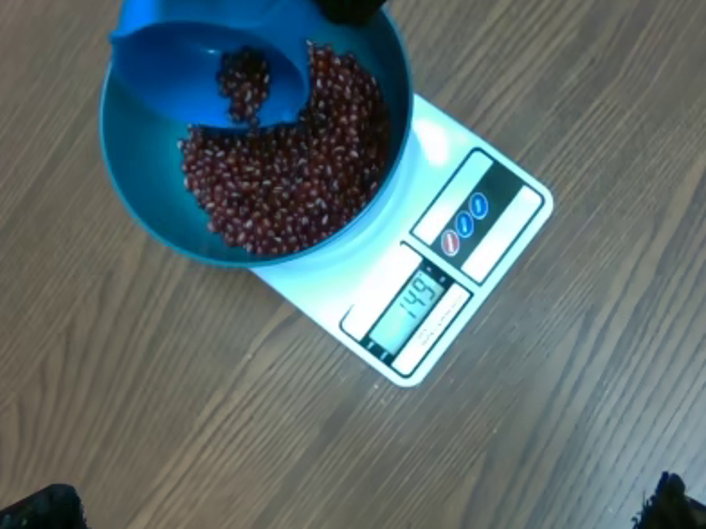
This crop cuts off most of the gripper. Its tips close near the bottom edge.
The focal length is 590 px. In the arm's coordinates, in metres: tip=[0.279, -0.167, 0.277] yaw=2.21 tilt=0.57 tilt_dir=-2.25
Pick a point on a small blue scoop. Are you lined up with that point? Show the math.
Small blue scoop: pixel (209, 15)
Where the gripper would land: (440, 406)
Error right in the image ≈ -0.082 m
Error up in the image ≈ 0.161 m
Image right, in the arm's axes = (cos(yaw), sin(yaw)) = (cos(2.21), sin(2.21)) = (-0.597, 0.803)
Image up, in the arm's axes = (-sin(yaw), cos(yaw)) = (-0.803, -0.597)
Move = error right · image right + error up · image up = -0.082 · (-0.597, 0.803) + 0.161 · (-0.803, -0.597) = (-0.080, -0.162) m
Target = tip + move = (0.279, -0.167) + (-0.080, -0.162) = (0.199, -0.329) m
Distance to move = √((-0.080)² + (-0.162)²) = 0.181 m
Lined up (within 0.02 m)? 0.181 ≥ 0.02, so no
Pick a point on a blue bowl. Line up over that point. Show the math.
Blue bowl: pixel (141, 137)
Where the gripper would land: (440, 406)
Error right in the image ≈ -0.167 m
Error up in the image ≈ 0.153 m
Image right, in the arm's axes = (cos(yaw), sin(yaw)) = (cos(2.21), sin(2.21)) = (-0.597, 0.803)
Image up, in the arm's axes = (-sin(yaw), cos(yaw)) = (-0.803, -0.597)
Move = error right · image right + error up · image up = -0.167 · (-0.597, 0.803) + 0.153 · (-0.803, -0.597) = (-0.023, -0.225) m
Target = tip + move = (0.279, -0.167) + (-0.023, -0.225) = (0.256, -0.392) m
Distance to move = √((-0.023)² + (-0.225)²) = 0.226 m
Lined up before moving (within 0.02 m)? 0.226 ≥ 0.02, so no
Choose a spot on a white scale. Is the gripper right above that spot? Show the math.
White scale: pixel (393, 286)
Where the gripper would land: (440, 406)
Error right in the image ≈ -0.028 m
Error up in the image ≈ 0.074 m
Image right, in the arm's axes = (cos(yaw), sin(yaw)) = (cos(2.21), sin(2.21)) = (-0.597, 0.803)
Image up, in the arm's axes = (-sin(yaw), cos(yaw)) = (-0.803, -0.597)
Move = error right · image right + error up · image up = -0.028 · (-0.597, 0.803) + 0.074 · (-0.803, -0.597) = (-0.043, -0.067) m
Target = tip + move = (0.279, -0.167) + (-0.043, -0.067) = (0.236, -0.234) m
Distance to move = √((-0.043)² + (-0.067)²) = 0.080 m
Lined up (within 0.02 m)? 0.080 ≥ 0.02, so no
